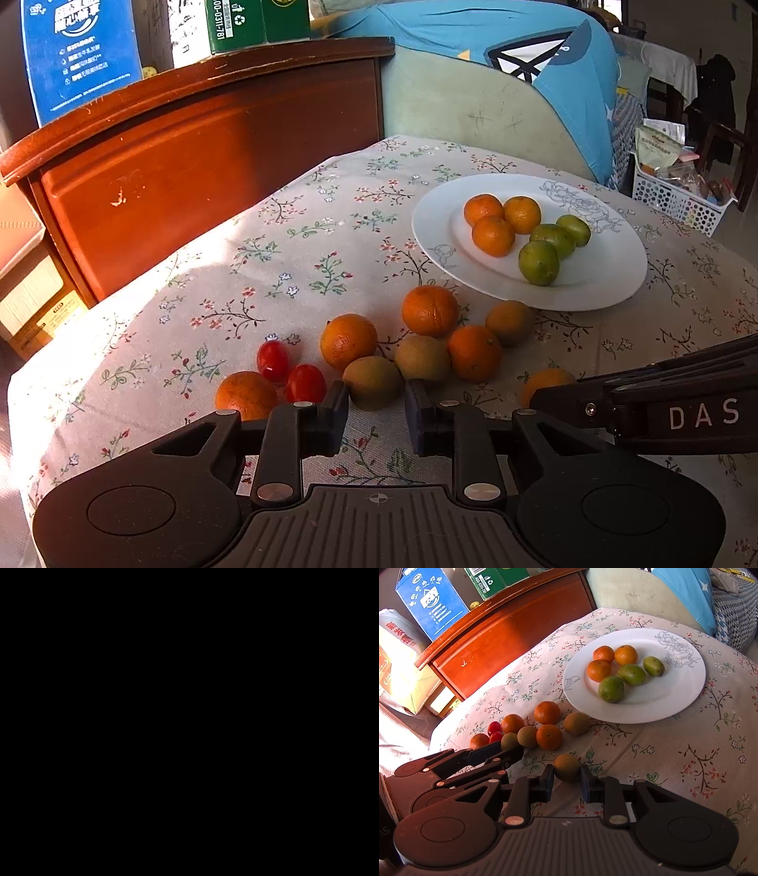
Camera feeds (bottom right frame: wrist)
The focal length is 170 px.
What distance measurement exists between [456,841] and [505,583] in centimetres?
42.3

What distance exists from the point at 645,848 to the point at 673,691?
0.183 meters

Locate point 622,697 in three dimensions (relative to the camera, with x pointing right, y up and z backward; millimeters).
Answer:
(67, 35, -200)

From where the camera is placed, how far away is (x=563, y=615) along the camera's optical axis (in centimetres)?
39.4

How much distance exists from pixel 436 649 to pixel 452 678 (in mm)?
90

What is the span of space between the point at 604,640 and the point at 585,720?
17.7 cm

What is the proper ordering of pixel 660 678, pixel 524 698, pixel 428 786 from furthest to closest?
pixel 524 698 > pixel 660 678 > pixel 428 786

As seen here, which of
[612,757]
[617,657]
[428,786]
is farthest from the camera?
[617,657]

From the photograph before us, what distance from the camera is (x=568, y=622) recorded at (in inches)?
16.36

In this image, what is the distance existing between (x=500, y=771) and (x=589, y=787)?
0.081 m

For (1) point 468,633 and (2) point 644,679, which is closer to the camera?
(2) point 644,679

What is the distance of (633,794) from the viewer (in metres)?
0.084

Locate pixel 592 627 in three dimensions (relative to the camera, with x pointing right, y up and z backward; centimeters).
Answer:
(6.1, 22.5, -35.0)

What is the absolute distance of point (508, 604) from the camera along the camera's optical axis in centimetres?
31.5

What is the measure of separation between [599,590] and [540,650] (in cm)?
24.1

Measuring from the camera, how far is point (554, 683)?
28.3 cm

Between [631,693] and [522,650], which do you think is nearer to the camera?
[631,693]

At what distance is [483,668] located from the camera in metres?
0.385

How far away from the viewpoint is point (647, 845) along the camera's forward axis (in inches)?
1.63

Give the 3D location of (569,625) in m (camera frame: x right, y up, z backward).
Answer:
(0.010, 0.263, -0.404)

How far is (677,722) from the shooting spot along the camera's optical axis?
0.527ft

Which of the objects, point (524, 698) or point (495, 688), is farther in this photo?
point (495, 688)

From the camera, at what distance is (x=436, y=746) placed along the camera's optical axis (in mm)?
323
